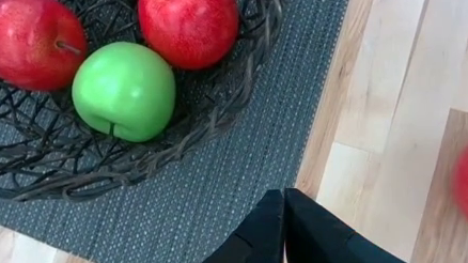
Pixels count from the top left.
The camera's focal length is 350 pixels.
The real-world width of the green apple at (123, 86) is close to 7.5 cm.
